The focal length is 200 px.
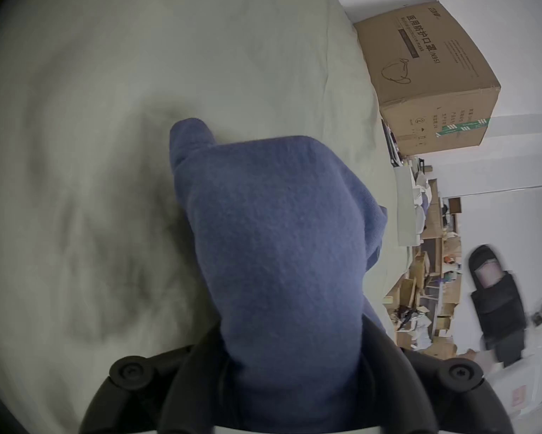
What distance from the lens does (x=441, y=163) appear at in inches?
77.55

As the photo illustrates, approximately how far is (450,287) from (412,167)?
83.41 inches

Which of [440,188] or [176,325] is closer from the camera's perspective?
[176,325]

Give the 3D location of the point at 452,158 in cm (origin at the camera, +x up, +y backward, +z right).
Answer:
(76.3, -179.9, 234.0)

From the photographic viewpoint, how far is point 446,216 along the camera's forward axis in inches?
73.47

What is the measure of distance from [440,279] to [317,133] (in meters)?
2.609

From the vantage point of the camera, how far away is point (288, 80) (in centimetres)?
17.2

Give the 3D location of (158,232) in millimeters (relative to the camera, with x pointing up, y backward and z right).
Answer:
(-8, -90, -55)

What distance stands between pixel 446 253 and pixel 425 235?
3.084ft

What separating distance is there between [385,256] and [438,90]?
596 millimetres

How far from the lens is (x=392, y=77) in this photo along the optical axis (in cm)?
53.2

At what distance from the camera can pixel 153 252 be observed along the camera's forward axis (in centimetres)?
8.7

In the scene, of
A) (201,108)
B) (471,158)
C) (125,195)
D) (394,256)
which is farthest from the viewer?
(471,158)

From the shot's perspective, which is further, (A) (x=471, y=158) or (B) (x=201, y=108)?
(A) (x=471, y=158)

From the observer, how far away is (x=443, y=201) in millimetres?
2016

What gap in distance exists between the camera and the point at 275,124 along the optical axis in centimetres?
15.5

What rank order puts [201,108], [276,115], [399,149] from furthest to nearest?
[399,149]
[276,115]
[201,108]

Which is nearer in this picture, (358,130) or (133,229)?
(133,229)

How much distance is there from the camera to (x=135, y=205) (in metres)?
0.082

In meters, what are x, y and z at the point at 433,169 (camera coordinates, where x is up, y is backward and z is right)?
(0.645, -2.090, 2.216)

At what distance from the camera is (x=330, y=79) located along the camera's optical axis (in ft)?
0.834

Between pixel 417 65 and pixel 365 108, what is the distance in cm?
43.3

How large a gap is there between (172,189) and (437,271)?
260.1 centimetres
